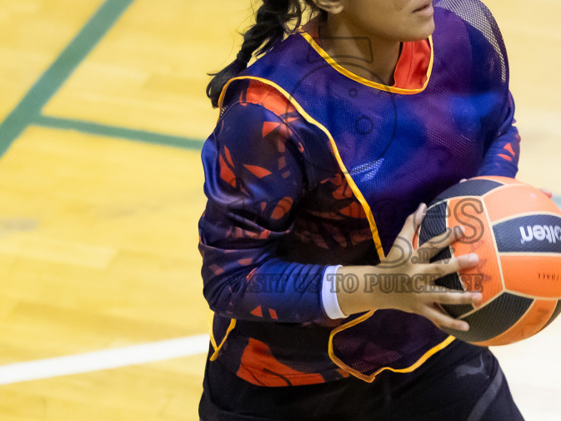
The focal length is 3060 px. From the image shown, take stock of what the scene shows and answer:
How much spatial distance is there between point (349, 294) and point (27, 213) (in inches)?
183

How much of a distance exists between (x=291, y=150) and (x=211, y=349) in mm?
708

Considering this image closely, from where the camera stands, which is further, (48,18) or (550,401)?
(48,18)

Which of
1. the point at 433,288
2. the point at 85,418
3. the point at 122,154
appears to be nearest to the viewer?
the point at 433,288

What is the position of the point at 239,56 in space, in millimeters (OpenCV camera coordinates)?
(-72, -271, 5383)

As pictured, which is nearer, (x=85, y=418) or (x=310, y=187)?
(x=310, y=187)

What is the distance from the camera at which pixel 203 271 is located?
5.20 meters

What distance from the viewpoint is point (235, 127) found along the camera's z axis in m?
4.95

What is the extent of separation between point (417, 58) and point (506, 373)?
3.17 metres

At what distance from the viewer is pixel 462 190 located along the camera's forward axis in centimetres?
513

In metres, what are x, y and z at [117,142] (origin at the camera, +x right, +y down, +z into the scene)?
(-0.54, -0.22, 10.04)

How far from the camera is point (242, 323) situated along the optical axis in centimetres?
538

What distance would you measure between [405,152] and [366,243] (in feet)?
0.63

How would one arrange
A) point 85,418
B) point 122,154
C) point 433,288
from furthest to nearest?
point 122,154, point 85,418, point 433,288

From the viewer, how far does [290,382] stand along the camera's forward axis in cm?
537

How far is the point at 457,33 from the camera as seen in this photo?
214 inches

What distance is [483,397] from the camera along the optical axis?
557cm

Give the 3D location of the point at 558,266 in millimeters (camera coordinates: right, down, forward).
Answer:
(472, 95, 5183)

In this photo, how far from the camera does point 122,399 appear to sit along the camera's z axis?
817 cm

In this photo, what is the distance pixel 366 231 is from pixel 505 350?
3333mm

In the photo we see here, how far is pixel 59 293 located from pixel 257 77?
12.8ft

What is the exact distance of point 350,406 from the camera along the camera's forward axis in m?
5.48
